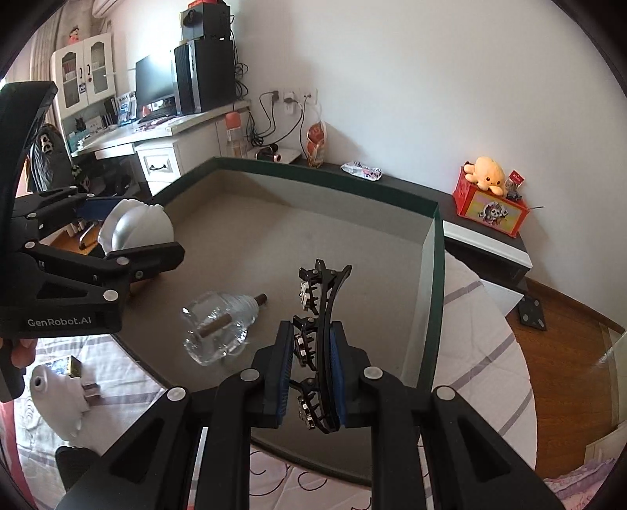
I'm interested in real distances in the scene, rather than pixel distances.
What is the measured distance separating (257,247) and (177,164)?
837 millimetres

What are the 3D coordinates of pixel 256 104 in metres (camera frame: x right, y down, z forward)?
(-0.278, -0.862, 1.040)

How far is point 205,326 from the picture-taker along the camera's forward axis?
13.4cm

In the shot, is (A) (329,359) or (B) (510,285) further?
(B) (510,285)

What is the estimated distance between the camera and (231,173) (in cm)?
28.4

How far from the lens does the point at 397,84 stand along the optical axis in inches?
30.31

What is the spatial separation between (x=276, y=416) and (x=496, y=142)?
4.126 ft

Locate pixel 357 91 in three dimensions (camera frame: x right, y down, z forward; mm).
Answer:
(220, -794, 856)

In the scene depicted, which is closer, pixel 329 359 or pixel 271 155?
pixel 329 359

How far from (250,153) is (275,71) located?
18.11 inches

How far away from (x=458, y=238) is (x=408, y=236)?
69.1 centimetres

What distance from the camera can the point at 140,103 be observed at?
103.4 cm

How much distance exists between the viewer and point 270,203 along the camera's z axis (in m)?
0.291

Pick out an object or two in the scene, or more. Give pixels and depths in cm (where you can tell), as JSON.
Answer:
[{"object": "black hair clip", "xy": [319, 345], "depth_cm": 10.4}, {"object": "clear glass bottle", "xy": [220, 330]}, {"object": "patterned bedsheet", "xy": [478, 334], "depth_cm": 16.9}]

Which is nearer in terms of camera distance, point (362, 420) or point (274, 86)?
point (362, 420)

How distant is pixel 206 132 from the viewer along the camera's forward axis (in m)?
0.865

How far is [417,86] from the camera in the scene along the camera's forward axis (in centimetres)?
73.8

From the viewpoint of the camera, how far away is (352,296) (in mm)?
199
